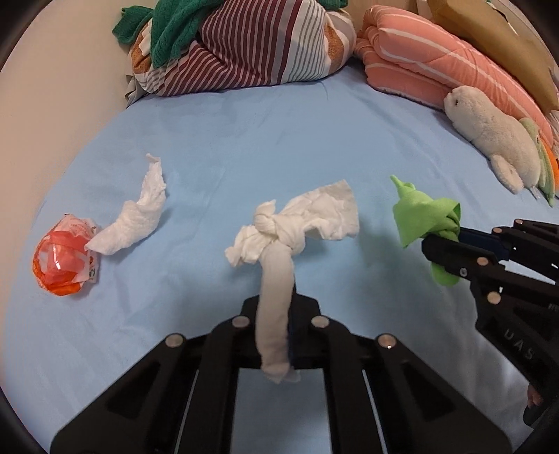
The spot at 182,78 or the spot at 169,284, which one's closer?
the spot at 169,284
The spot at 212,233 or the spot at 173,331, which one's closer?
the spot at 173,331
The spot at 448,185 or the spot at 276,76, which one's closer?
the spot at 448,185
